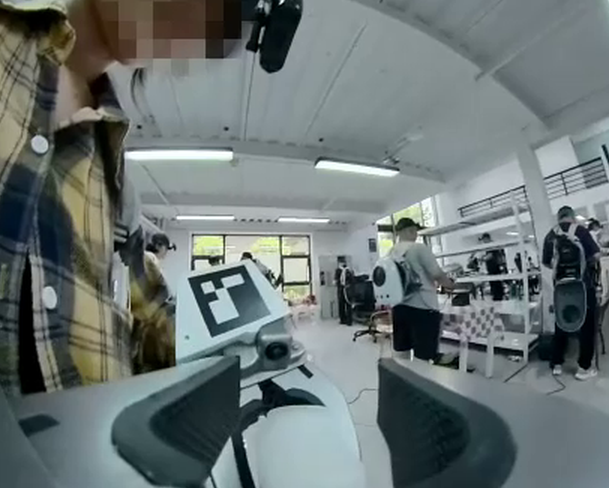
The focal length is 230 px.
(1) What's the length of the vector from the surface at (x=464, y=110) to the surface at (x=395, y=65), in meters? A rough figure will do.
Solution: 1.1 m.
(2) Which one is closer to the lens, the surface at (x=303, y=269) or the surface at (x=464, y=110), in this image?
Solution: The surface at (x=464, y=110).
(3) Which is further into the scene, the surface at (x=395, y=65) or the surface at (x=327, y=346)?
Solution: The surface at (x=327, y=346).
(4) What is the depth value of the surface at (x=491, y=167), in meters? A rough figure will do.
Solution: 2.7 m.
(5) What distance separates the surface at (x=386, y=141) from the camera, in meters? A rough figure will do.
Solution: 2.7 m.
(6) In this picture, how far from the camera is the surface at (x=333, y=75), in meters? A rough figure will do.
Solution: 1.7 m.
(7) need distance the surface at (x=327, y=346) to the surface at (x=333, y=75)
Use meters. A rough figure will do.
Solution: 3.7 m.
